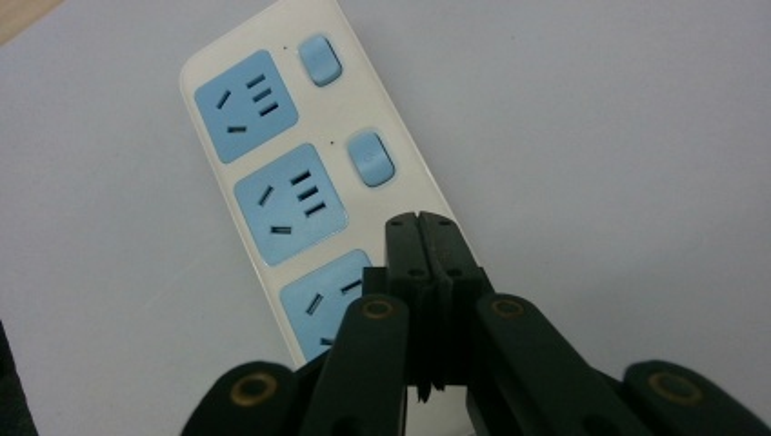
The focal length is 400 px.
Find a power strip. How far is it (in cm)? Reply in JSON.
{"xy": [300, 164], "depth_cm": 14.0}
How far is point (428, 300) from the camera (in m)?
0.079
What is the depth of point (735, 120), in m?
0.141
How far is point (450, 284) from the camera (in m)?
0.077
